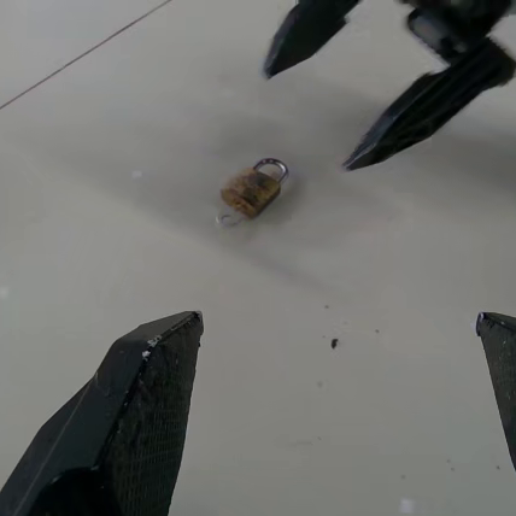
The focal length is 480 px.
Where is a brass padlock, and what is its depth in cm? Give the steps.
Pixel: (252, 189)
Edges: (235, 177), (265, 207)
Size in pixels = √((265 − 235)² + (207 − 177)²) = 42 px
True size ≈ 2.2 cm
Depth = focal length × true size / size in pixels = 480 × 2.2 / 42 = 25.1 cm
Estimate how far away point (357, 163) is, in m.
0.217
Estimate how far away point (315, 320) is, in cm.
20.4
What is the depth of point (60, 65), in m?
0.280
